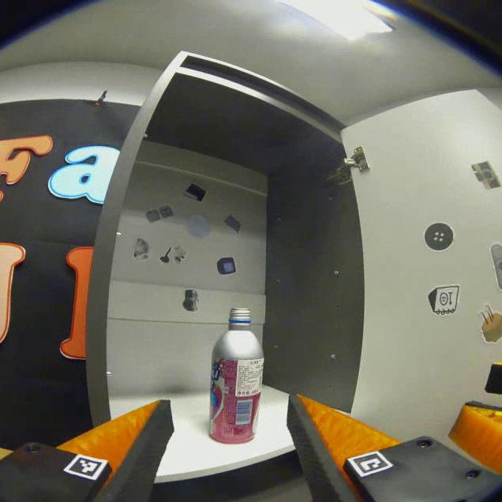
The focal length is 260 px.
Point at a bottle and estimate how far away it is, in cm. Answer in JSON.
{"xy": [237, 378], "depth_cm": 28.1}
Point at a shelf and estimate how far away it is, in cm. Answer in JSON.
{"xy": [196, 451], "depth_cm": 24.9}
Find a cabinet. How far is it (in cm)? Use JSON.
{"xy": [133, 261], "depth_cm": 46.5}
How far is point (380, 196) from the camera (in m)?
0.33
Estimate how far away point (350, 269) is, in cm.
39.2
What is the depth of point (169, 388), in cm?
47.6
